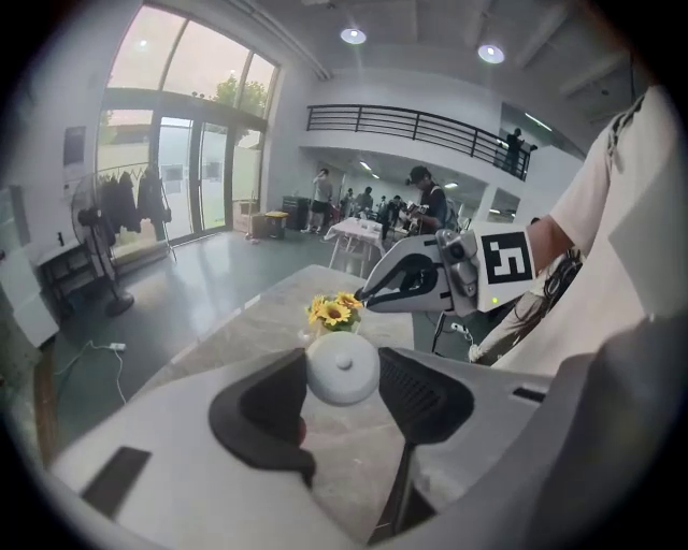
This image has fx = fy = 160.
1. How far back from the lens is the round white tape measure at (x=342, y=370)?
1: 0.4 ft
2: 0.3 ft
2
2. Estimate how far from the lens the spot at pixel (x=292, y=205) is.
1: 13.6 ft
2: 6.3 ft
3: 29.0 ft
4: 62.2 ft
1
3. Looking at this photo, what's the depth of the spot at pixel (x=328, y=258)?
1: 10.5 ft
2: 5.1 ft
1
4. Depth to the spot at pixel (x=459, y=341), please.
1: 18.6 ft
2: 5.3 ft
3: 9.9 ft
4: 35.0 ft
2
